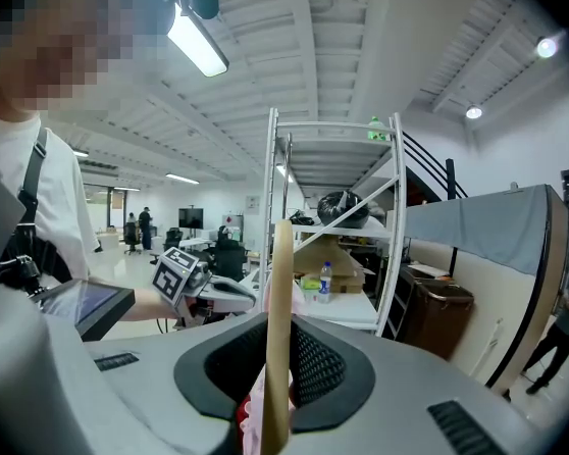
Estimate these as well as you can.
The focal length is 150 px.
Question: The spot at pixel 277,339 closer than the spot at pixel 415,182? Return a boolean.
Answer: True

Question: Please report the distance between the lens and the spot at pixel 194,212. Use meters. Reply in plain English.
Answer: It's roughly 4.79 metres from the lens.

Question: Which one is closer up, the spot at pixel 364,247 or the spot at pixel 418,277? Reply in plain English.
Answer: the spot at pixel 418,277

